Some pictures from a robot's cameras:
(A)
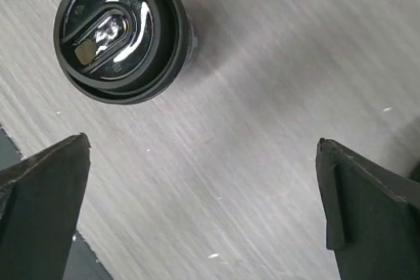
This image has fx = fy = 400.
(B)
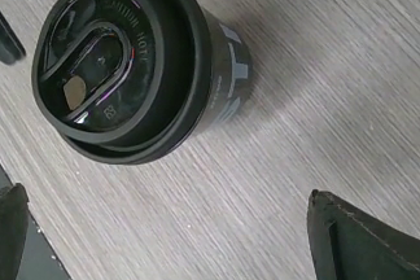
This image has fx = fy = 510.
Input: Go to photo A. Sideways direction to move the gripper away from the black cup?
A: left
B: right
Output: B
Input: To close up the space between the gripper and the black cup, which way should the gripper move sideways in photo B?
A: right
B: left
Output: B
